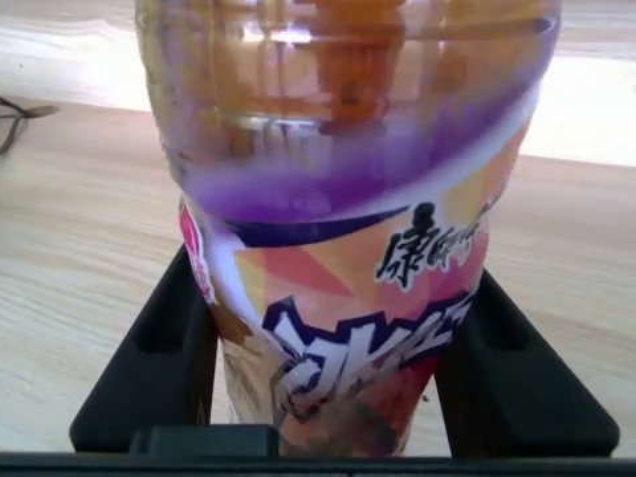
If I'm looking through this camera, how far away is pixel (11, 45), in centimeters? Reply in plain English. I'd estimate 54.2 centimeters.
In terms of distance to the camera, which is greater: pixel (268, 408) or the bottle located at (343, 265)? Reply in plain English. pixel (268, 408)
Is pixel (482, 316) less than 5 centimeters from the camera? no
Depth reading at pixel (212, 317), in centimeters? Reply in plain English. Estimated at 9.2 centimeters.
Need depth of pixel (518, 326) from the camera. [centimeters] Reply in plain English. Somewhere near 8.7 centimeters.
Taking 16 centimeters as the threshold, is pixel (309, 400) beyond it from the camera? no
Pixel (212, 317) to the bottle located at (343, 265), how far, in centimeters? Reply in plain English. It comes to 3.8 centimeters.
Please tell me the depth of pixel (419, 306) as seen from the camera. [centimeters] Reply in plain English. Roughly 7.5 centimeters.
